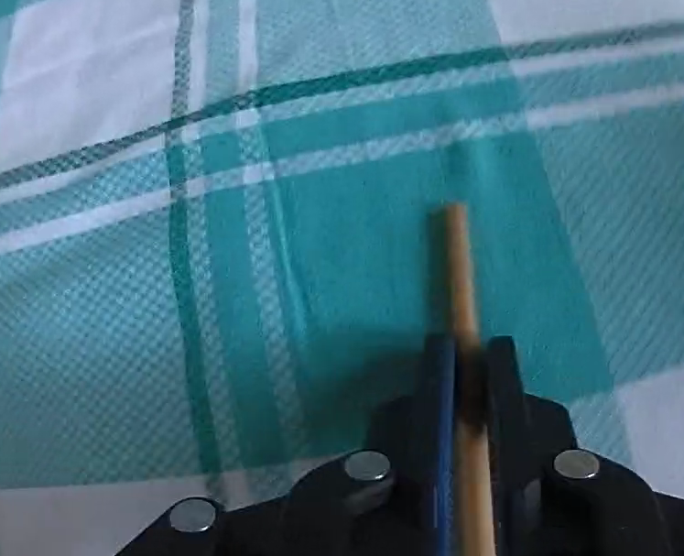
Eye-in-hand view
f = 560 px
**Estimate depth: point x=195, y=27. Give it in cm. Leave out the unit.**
16.6

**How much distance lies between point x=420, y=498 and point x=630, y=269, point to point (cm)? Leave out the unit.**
8.2

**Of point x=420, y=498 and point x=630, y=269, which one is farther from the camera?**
point x=630, y=269

